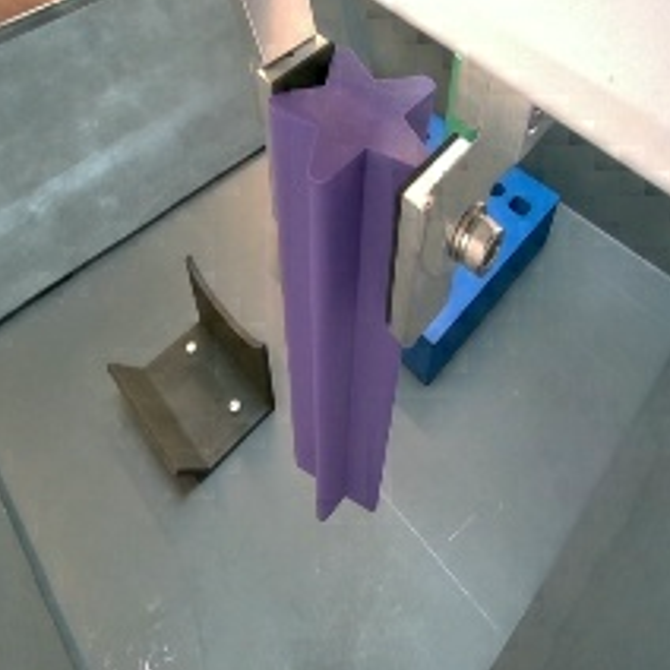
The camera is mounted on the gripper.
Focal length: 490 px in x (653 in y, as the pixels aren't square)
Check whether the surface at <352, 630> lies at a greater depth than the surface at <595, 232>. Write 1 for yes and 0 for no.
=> 0
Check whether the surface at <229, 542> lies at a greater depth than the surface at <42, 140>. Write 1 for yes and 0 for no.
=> 0
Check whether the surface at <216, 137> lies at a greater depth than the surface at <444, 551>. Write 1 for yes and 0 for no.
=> 1
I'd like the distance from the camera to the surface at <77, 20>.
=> 59 cm
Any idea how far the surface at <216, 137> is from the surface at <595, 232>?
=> 49 cm
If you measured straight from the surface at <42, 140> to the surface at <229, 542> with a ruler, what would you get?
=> 42 cm
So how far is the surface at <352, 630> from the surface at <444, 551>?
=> 9 cm
